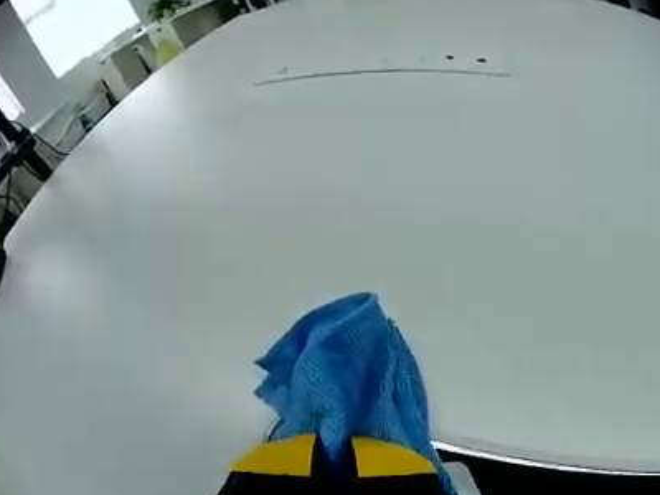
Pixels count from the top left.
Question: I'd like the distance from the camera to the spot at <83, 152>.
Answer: around 0.548 m

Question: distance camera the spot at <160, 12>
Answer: around 3.053 m

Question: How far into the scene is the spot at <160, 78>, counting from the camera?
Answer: around 0.691 m

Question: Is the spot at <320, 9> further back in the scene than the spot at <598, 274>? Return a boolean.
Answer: true

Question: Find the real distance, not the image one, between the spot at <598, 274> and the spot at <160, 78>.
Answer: around 0.877 m

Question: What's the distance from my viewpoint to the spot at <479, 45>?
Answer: around 0.360 m

